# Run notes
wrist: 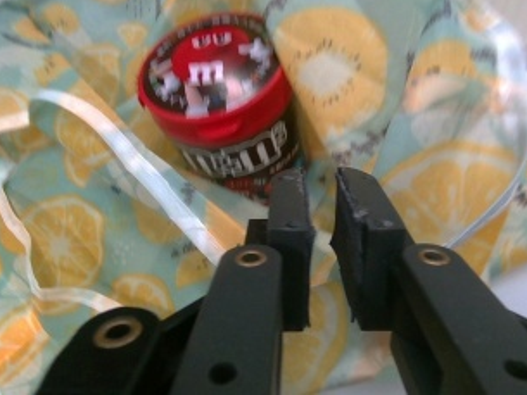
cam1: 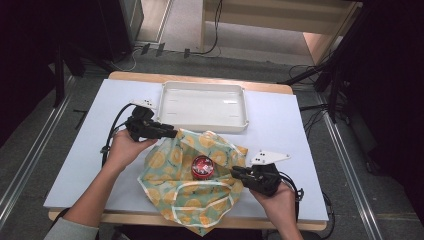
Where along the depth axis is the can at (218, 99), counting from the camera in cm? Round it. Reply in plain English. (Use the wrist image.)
The depth of the can at (218, 99) is 14cm.
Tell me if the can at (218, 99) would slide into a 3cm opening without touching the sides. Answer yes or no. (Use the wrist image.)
no
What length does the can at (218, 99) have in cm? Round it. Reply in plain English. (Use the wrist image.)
Physically, the can at (218, 99) is about 8cm in length.
